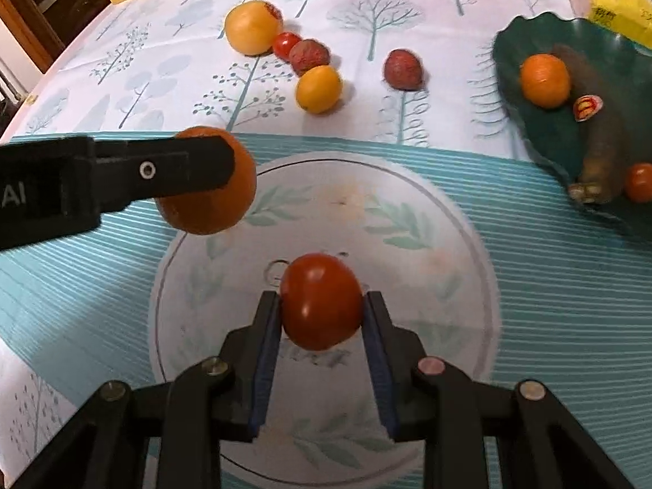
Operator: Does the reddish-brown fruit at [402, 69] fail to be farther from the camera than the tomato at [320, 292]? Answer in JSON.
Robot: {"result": "no"}
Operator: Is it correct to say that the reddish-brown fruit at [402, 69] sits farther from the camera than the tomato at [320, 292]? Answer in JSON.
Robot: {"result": "yes"}
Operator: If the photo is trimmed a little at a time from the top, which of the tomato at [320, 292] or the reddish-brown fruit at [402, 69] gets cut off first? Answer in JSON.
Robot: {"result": "the reddish-brown fruit"}
